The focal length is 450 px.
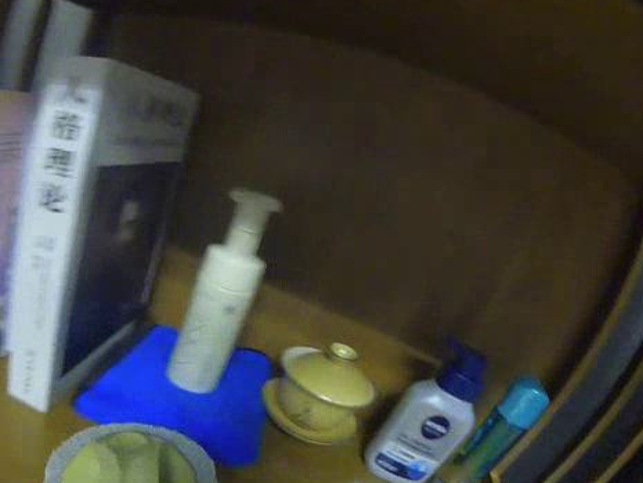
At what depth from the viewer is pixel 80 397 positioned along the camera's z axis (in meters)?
0.26

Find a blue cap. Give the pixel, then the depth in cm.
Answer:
(462, 372), 31.2 cm

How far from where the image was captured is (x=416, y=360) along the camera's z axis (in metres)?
0.41

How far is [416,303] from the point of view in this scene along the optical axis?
1.317 feet

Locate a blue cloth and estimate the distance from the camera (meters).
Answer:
(147, 390), 0.284 meters

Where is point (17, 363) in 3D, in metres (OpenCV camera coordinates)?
(-0.198, 0.087, 0.239)

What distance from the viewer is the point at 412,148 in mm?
385

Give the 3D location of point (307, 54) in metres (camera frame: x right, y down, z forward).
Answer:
(0.006, -0.193, 0.381)

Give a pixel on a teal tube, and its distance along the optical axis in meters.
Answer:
(488, 439), 0.314 meters

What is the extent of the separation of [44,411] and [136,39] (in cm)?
39.8

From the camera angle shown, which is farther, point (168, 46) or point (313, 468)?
point (168, 46)

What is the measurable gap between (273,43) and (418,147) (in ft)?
0.52

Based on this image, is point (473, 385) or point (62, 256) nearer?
point (62, 256)

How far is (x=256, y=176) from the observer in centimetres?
40.1

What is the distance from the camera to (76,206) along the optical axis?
0.713 ft

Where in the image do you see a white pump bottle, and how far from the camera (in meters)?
(223, 301), 0.312 meters

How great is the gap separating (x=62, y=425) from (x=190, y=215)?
0.24 m

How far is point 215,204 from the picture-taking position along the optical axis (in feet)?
1.33

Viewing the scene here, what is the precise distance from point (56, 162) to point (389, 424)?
0.31 meters

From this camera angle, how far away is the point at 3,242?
24.8 centimetres

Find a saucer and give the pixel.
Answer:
(286, 421)
